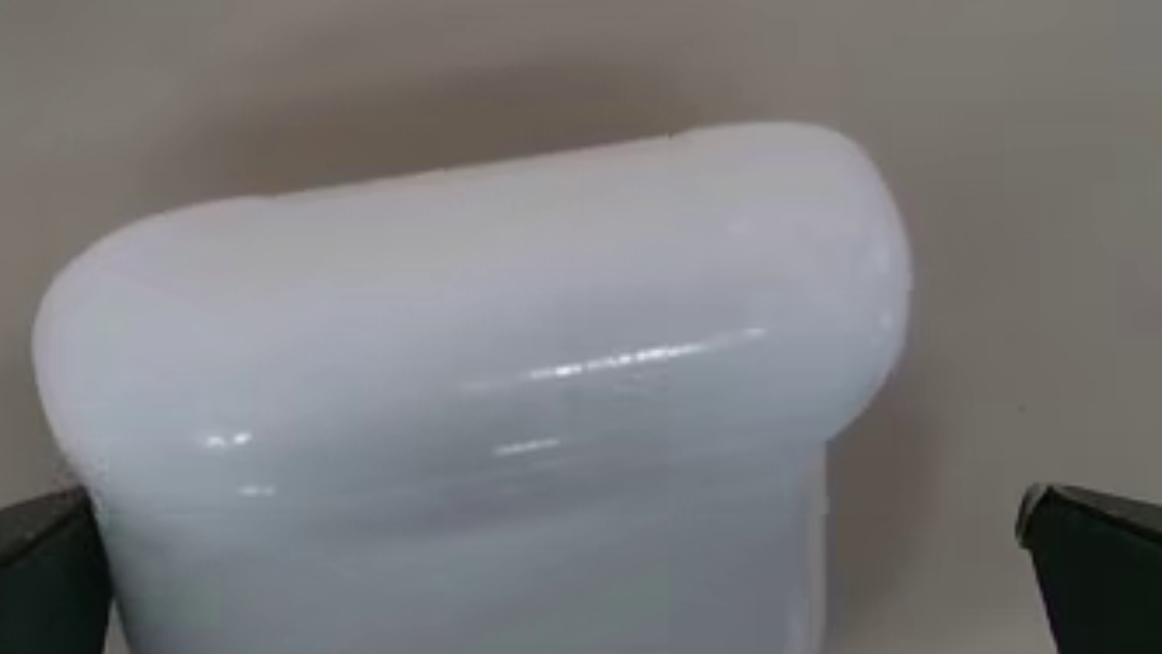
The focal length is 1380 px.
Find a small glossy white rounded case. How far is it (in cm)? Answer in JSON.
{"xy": [449, 456], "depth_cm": 8.2}
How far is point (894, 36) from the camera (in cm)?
8.9
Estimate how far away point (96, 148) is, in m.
0.08
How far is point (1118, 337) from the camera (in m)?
0.10
